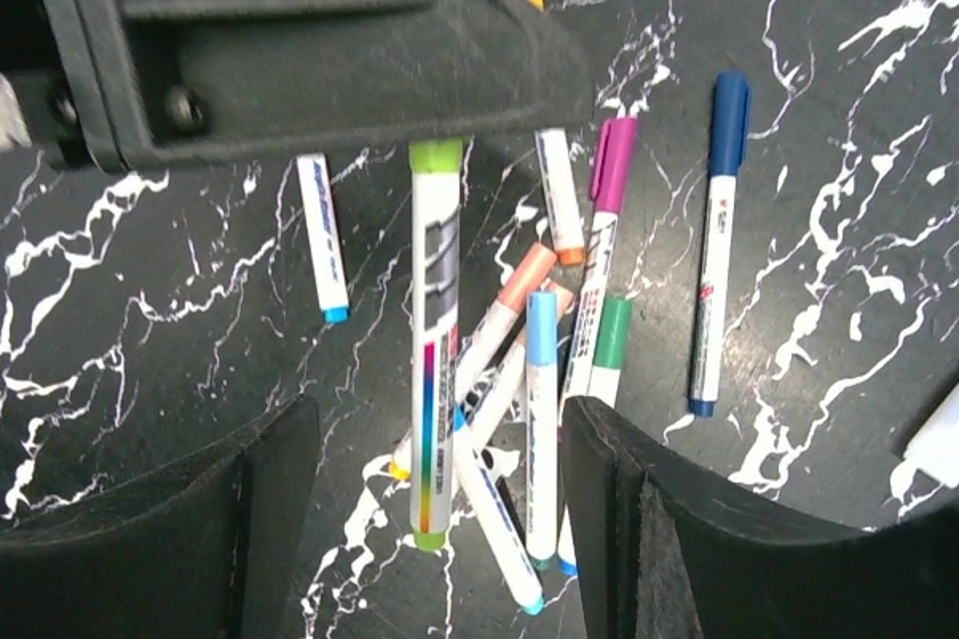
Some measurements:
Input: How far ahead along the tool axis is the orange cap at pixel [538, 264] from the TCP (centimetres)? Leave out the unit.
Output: 11
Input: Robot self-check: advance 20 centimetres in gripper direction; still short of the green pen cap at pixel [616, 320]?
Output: No
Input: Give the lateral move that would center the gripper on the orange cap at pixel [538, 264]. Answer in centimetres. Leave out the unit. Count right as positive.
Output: +4
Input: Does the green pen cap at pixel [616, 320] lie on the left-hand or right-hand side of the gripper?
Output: right
